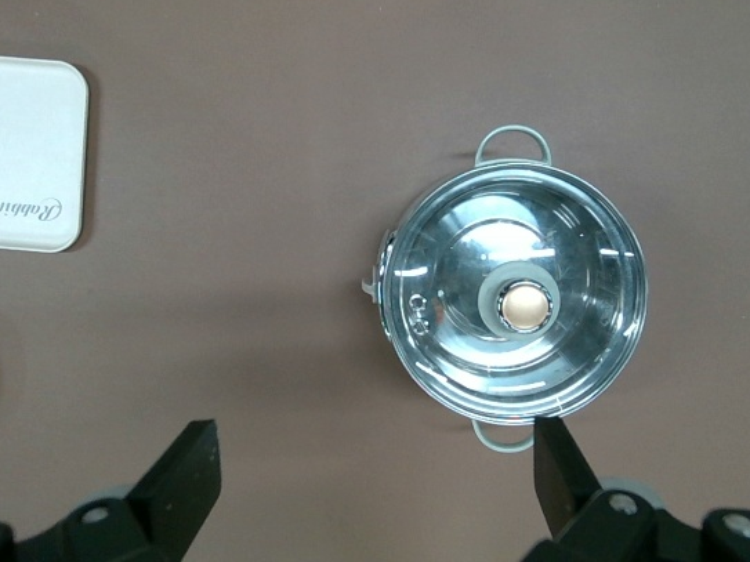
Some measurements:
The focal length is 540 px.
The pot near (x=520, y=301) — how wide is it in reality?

9.5 in

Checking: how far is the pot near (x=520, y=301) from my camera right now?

17.1 in

